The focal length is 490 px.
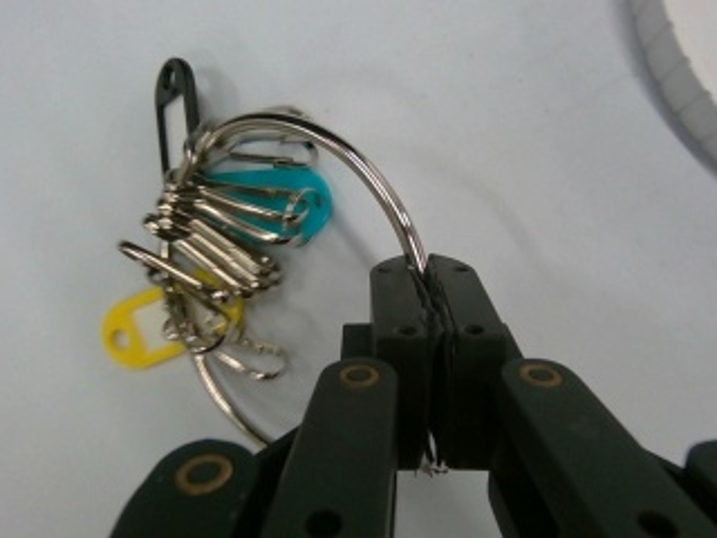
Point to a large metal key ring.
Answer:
[352, 158]

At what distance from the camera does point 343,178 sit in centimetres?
14.5

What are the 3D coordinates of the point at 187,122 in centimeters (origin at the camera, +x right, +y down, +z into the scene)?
(-4.9, -4.2, 14.2)

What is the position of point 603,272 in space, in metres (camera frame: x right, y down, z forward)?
(0.069, 0.001, 0.133)

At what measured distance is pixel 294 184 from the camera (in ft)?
0.465

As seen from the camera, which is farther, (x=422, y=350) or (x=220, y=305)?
(x=220, y=305)

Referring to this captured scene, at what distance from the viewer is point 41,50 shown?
163 mm

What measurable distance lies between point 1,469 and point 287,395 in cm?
10.1

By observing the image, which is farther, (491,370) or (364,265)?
(364,265)

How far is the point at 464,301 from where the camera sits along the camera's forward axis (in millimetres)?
89

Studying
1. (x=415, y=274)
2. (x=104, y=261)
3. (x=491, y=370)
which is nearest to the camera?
(x=491, y=370)

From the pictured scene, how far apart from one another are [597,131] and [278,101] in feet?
0.307

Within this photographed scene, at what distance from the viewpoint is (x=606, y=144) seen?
13.3cm

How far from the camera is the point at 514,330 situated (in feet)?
0.447

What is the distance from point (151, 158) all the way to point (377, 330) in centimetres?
11.1

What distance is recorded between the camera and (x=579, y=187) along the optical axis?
0.134 metres

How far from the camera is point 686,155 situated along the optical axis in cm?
13.0

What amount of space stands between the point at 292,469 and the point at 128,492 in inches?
5.11
